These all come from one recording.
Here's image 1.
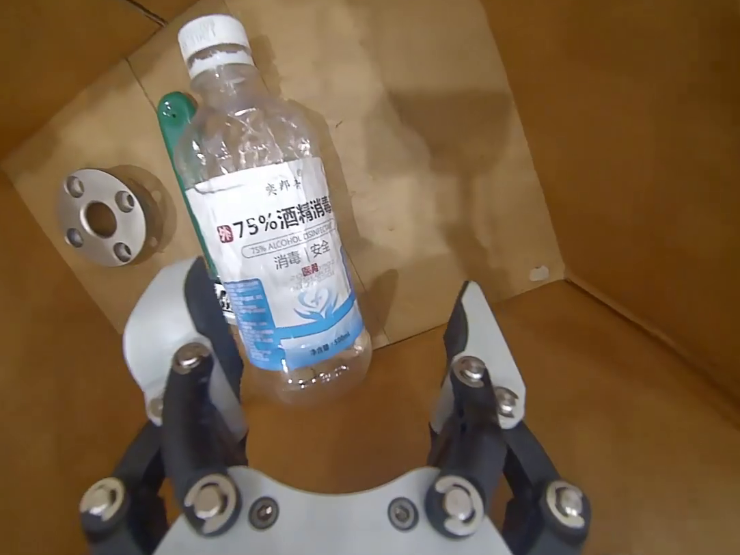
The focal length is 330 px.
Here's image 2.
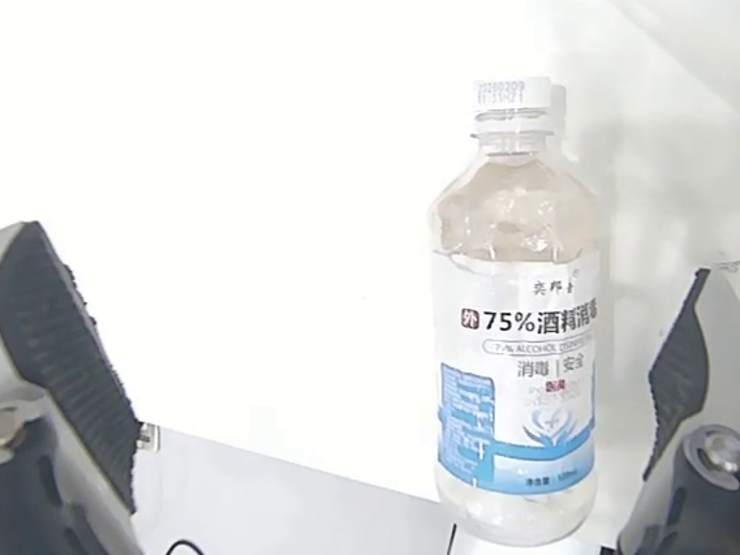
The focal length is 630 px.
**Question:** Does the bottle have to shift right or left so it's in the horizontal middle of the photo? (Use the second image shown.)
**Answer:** left

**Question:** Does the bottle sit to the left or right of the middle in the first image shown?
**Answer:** left

